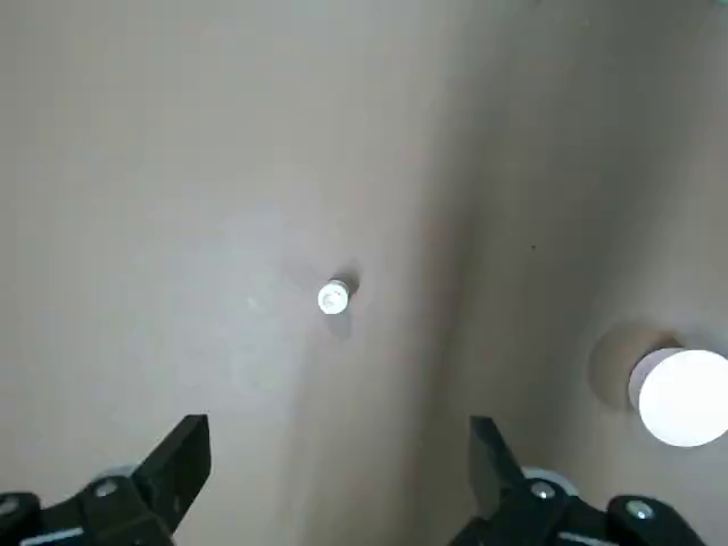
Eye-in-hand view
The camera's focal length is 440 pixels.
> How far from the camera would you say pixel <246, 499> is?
58.6 cm.
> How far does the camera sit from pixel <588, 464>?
57.2 cm.
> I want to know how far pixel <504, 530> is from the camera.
7.9 cm.
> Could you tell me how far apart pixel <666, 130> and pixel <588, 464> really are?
42.4 cm.
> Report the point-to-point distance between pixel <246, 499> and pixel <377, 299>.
32.4 cm.
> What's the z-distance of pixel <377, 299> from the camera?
54.1 cm.
